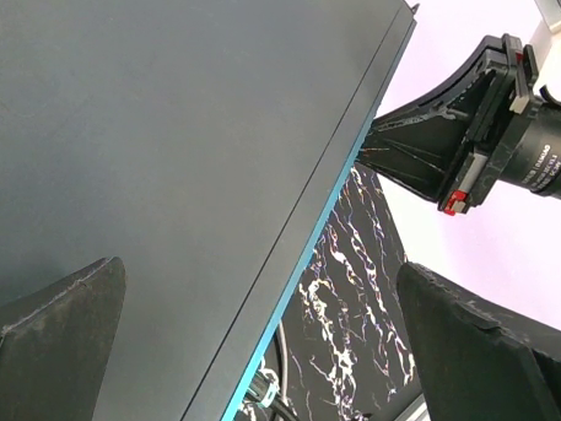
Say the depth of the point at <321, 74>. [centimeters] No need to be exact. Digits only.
29

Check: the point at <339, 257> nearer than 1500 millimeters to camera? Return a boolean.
true

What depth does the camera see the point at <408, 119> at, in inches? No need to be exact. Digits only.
12

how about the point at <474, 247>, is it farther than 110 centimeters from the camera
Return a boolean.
false

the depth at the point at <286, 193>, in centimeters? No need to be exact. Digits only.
24

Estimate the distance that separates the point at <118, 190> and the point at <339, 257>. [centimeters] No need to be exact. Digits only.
59

